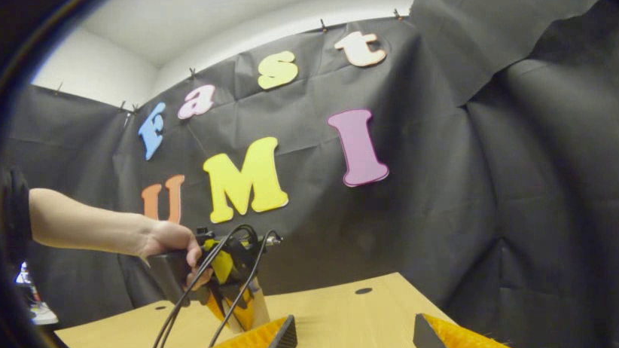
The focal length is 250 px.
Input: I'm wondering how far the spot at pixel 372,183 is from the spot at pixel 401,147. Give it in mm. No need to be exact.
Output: 183 millimeters.
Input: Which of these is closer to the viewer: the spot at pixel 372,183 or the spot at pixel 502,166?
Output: The spot at pixel 502,166.
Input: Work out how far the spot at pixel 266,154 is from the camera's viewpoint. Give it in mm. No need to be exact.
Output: 982 millimeters.
